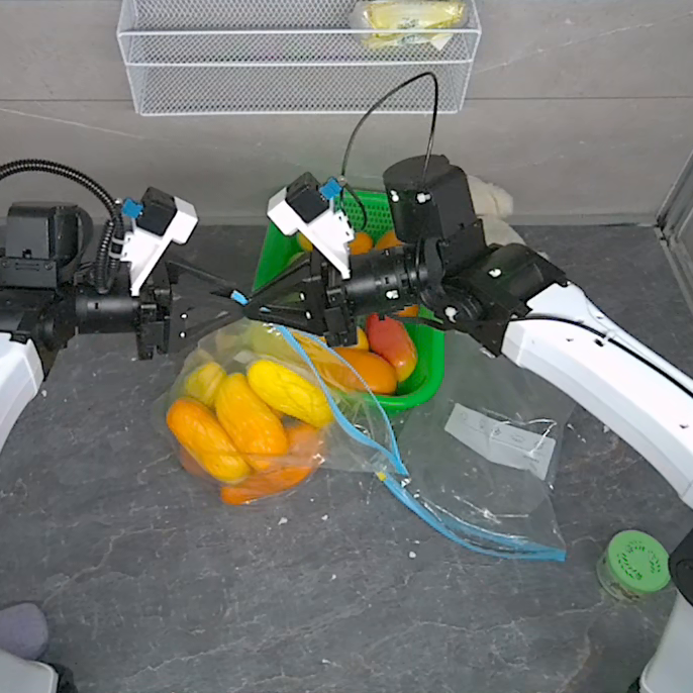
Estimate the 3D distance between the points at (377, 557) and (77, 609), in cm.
35.4
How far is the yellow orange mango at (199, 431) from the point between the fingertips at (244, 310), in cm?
20.6
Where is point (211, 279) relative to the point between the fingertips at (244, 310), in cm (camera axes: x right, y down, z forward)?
-3.5, -3.0, 3.1
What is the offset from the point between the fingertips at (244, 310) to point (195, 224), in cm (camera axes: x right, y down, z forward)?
-4.1, -7.8, -4.6
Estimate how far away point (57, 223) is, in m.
0.64
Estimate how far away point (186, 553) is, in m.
0.89
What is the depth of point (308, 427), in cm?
84.5
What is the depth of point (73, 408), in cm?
100.9
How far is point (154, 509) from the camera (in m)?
0.92
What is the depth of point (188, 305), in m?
0.66
